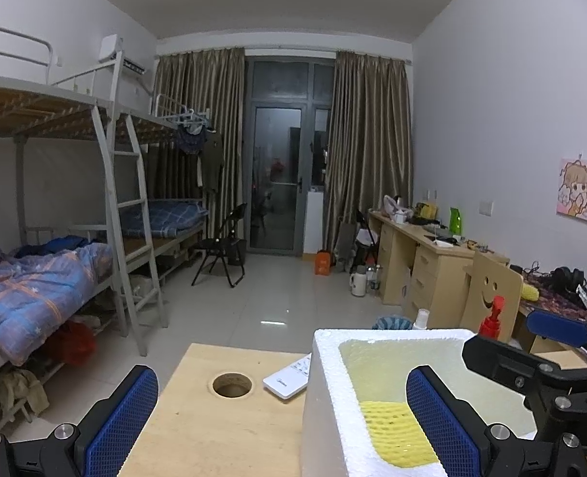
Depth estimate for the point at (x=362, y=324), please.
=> 7.0 ft
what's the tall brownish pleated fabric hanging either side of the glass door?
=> curtains
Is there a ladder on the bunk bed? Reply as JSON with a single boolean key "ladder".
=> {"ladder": true}
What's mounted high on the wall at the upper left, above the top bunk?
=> It's a white air conditioner unit.
